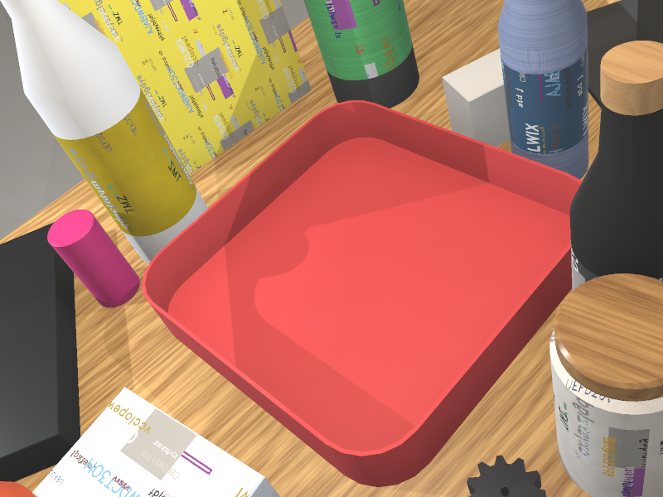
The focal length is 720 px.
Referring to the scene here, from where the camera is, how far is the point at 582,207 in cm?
36.8

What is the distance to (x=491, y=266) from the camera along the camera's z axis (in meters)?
0.546

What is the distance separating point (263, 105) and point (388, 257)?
24.7 centimetres

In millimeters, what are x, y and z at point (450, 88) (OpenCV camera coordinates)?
(101, -136, 612)

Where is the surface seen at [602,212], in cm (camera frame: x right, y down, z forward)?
(13.3, -1.8, 35.5)

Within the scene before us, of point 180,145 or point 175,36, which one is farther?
point 180,145

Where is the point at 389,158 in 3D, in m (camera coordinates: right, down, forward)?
(0.052, -0.082, 0.656)

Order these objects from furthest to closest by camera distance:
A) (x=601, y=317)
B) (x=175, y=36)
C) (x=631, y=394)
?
1. (x=175, y=36)
2. (x=601, y=317)
3. (x=631, y=394)

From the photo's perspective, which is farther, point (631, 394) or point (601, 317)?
point (601, 317)

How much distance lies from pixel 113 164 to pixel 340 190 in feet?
0.645

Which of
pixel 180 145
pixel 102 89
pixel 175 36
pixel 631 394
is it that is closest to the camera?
pixel 631 394

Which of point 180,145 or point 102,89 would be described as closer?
point 102,89

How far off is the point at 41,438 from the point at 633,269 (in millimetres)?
408

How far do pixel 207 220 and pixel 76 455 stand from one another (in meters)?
0.291

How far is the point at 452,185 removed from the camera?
613 millimetres

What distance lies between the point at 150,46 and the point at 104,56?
0.389 ft

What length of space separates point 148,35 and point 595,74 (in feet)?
1.297

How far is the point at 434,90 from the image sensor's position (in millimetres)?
709

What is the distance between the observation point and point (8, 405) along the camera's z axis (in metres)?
0.543

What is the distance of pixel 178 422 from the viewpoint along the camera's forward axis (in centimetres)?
34.7

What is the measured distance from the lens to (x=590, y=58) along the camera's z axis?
2.174 ft

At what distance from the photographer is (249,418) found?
1.699ft

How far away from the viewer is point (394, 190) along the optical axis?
0.628 m
